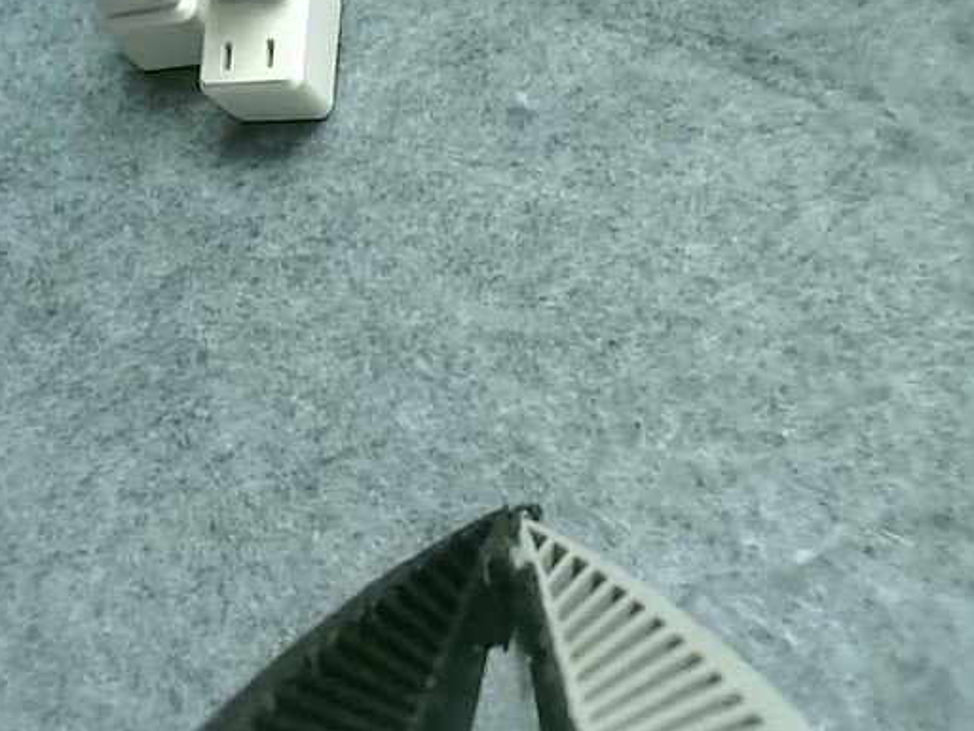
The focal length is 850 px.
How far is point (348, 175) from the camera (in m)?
0.223
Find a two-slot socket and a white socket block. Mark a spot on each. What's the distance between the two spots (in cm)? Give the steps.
Two-slot socket: pixel (228, 46), depth ≈ 21.7 cm
White socket block: pixel (266, 46), depth ≈ 21.4 cm
Offset across the image ≈ 1.0 cm
Depth offset = 21.7 − 21.4 = 0.3 cm
Total distance = √(offset across the image² + depth offset²) = √(1.0² + 0.3²) = 1.0 cm
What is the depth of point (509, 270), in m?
0.205
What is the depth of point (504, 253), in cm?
20.7
